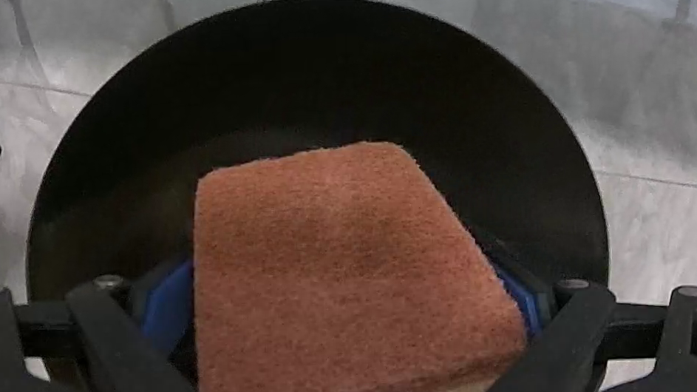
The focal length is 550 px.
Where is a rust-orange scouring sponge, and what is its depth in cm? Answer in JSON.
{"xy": [341, 257], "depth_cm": 11.4}
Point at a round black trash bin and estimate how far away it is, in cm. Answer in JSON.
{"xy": [310, 65], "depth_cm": 26.7}
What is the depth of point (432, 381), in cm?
8.6
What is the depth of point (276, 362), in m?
0.091
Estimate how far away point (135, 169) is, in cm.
24.5
